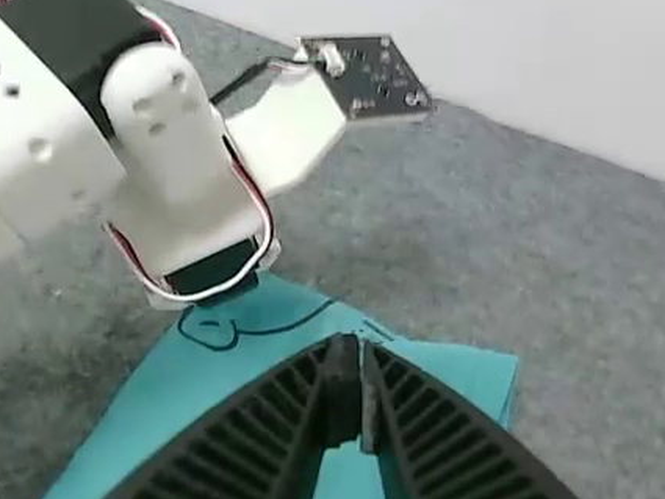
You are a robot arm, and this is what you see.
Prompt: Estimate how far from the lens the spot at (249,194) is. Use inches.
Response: 9.5 in

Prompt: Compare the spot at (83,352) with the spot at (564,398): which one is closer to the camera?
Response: The spot at (83,352)

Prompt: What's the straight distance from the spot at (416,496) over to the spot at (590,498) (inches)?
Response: 11.9 in

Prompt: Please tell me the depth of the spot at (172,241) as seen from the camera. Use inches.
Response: 9.5 in

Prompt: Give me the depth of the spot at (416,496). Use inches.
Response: 3.6 in

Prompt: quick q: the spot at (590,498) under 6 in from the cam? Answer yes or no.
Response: No

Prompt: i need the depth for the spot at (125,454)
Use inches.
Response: 11.8 in

